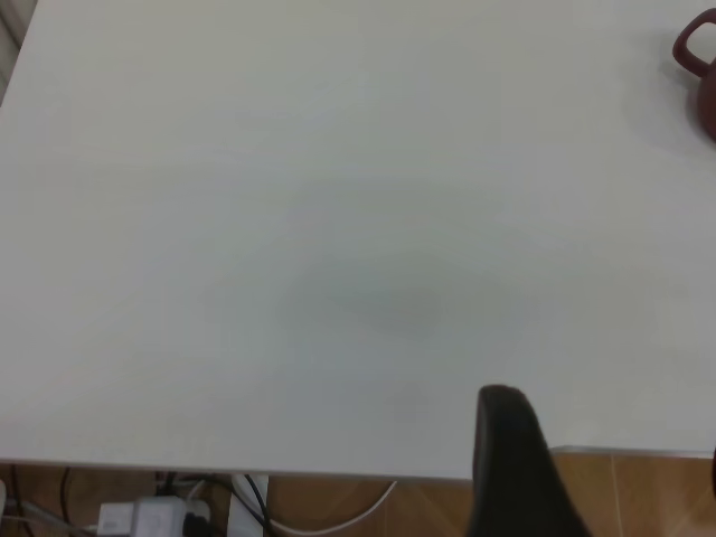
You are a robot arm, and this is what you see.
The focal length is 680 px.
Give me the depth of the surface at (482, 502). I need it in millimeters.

87 millimetres or so.

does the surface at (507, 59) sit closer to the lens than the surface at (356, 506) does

yes

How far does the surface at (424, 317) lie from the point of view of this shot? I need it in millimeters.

497 millimetres from the camera.

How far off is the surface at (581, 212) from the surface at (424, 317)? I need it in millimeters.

Approximately 153 millimetres.

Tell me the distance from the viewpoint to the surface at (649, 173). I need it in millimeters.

550 millimetres.

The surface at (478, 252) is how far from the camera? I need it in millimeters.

Roughly 519 millimetres from the viewpoint.

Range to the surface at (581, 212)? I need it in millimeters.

Its depth is about 535 millimetres.

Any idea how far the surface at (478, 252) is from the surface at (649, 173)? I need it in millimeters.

roughly 157 millimetres

